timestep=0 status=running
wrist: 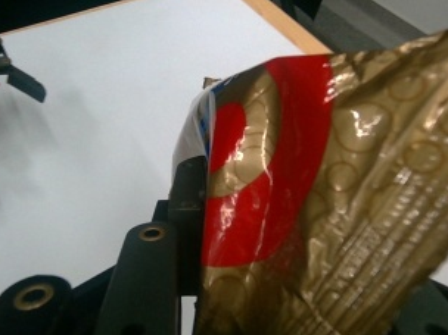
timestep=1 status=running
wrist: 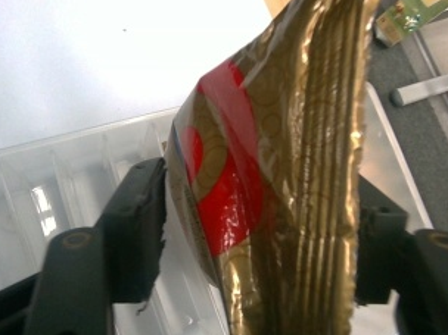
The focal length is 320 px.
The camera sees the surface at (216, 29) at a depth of 26.5 cm.
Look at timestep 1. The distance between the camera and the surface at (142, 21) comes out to 24.3 cm.
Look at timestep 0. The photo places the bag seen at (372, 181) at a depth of 5.6 cm.
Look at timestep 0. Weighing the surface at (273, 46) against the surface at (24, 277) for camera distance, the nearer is the surface at (24, 277).
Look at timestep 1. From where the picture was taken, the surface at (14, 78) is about 20.4 cm away.
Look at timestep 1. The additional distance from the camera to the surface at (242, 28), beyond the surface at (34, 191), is 7.8 cm.
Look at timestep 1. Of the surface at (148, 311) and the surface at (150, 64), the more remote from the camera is the surface at (150, 64).
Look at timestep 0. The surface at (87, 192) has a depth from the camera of 32.2 cm.
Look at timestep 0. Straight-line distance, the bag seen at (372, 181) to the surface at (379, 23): 186.7 cm.
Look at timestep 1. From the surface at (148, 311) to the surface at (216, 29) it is 22.0 cm.
